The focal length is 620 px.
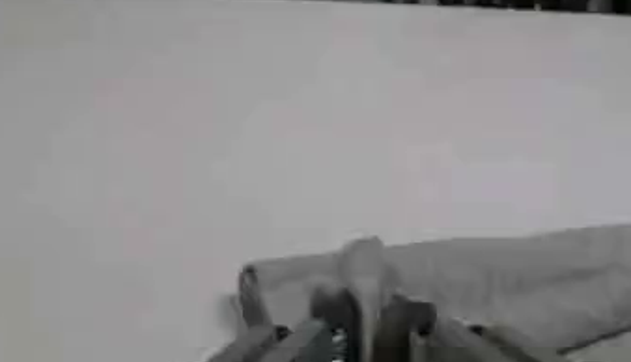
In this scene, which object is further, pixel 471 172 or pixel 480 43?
pixel 480 43

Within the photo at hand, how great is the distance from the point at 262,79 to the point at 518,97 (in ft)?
0.619

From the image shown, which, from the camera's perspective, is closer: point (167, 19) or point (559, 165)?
point (559, 165)

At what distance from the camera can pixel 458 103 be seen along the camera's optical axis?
1.416 ft

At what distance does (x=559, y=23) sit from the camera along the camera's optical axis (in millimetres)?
616

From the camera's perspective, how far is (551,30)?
59.1 cm

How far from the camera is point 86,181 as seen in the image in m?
0.311

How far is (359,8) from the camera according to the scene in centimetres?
58.4

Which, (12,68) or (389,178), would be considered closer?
(389,178)

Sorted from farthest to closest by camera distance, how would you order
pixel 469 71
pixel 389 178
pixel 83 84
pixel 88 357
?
pixel 469 71 → pixel 83 84 → pixel 389 178 → pixel 88 357

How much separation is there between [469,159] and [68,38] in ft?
0.999

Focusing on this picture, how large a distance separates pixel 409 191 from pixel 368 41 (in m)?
0.219

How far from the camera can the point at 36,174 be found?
311mm

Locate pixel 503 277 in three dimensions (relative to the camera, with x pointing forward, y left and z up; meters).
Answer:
(0.259, -0.079, -0.040)

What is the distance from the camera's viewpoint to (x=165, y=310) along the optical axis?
0.805 ft

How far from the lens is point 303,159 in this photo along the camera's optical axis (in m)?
0.350

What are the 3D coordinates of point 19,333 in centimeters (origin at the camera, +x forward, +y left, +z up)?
(22.9, 10.8, -5.5)

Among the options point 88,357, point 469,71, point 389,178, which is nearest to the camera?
point 88,357

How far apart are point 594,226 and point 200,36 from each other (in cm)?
32.4

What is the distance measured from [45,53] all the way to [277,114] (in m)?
0.175

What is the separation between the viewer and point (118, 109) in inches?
14.82

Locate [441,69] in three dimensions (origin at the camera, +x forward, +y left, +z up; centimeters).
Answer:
(48.0, -10.0, 8.8)

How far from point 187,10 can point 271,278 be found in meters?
0.355
